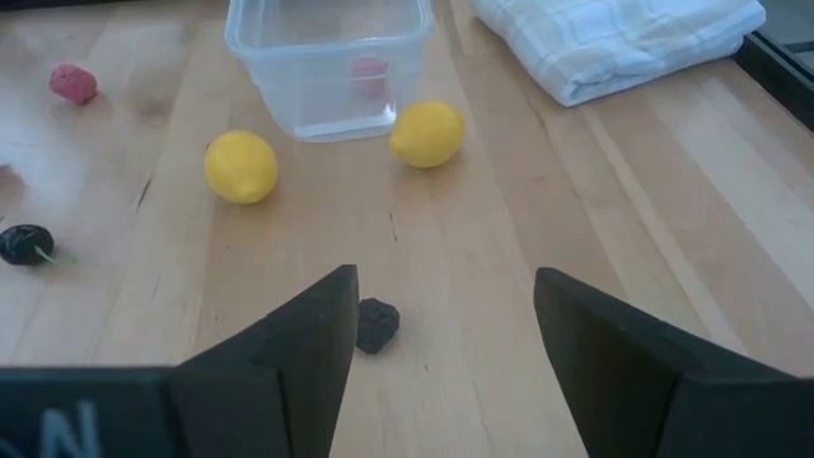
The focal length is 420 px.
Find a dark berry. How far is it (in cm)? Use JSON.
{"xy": [379, 317], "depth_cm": 21.0}
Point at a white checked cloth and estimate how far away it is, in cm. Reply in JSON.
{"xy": [594, 46], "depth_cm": 30.8}
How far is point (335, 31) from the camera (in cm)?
36.4
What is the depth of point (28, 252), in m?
0.238
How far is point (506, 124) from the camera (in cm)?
31.1
